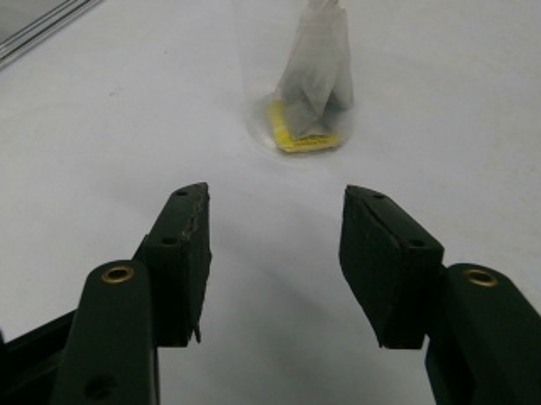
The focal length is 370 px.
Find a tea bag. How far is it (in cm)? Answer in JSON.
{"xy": [315, 76], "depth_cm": 14.3}
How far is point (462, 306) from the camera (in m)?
0.06
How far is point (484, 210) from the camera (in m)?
0.14
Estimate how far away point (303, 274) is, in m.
0.13
